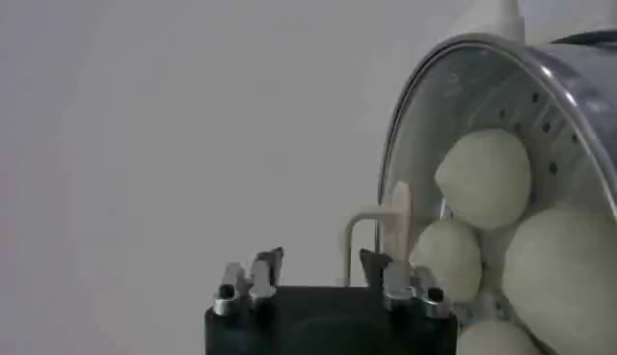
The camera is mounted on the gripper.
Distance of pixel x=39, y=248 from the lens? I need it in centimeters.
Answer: 56.3 centimeters
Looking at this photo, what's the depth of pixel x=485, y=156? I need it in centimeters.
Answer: 22.7 centimeters
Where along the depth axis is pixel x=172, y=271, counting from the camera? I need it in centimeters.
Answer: 57.1 centimeters
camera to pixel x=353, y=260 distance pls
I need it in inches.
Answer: 22.3 inches
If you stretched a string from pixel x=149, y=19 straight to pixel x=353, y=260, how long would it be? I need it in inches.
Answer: 20.8 inches
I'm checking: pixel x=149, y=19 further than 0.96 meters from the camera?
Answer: no
